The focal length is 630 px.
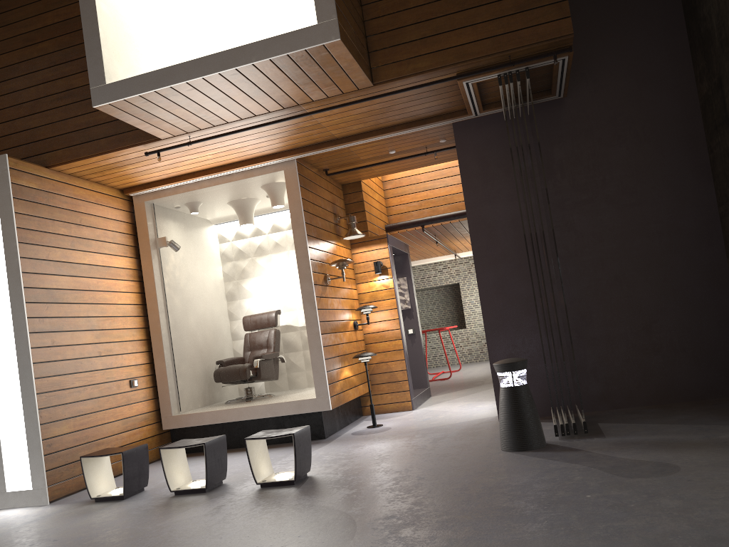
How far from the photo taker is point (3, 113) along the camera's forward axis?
6.17m

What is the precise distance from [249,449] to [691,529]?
314cm

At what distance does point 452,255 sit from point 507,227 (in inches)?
311

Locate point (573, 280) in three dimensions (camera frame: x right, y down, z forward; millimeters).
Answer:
(2026, -240, 6114)

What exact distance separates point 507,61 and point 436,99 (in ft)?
2.66

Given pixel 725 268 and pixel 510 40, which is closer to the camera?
pixel 510 40

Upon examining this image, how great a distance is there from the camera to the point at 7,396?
5.53 metres

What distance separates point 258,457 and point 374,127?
3.36 metres

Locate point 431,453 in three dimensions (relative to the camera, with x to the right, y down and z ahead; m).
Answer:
(0.55, 1.22, 5.20)

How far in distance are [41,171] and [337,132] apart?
2.83 m

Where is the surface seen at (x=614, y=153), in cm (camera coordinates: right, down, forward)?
(239, -145, 603)

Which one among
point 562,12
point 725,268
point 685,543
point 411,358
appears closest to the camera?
point 685,543

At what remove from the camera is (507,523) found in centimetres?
317

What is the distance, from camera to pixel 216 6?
6453 mm

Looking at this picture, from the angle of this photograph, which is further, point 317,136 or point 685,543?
point 317,136

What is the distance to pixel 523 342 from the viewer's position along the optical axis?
6232 mm

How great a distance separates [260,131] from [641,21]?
12.3 feet

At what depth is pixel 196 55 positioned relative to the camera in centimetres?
630

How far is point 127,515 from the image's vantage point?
180 inches

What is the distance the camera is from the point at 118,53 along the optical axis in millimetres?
5003

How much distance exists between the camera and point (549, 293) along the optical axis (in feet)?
19.5

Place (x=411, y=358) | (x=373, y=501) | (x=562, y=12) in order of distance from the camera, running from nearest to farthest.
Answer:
(x=373, y=501) → (x=562, y=12) → (x=411, y=358)
